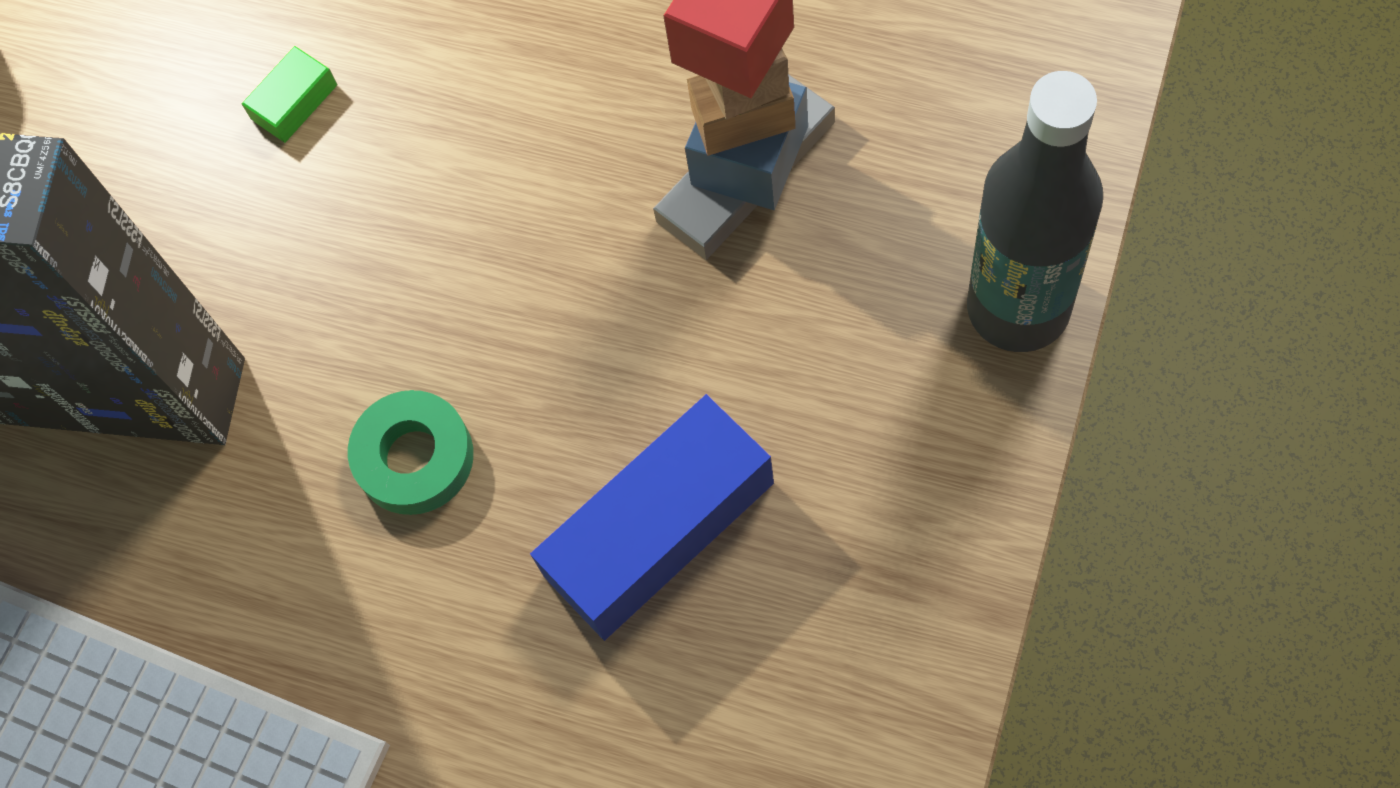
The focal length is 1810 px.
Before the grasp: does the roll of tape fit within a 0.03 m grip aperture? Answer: nope
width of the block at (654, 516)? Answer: 0.062 m
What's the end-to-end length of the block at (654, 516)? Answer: 0.131 m
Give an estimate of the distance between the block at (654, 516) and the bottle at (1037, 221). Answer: 0.253 m
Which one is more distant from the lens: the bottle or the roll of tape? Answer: the roll of tape
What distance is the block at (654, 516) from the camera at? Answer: 0.962 m
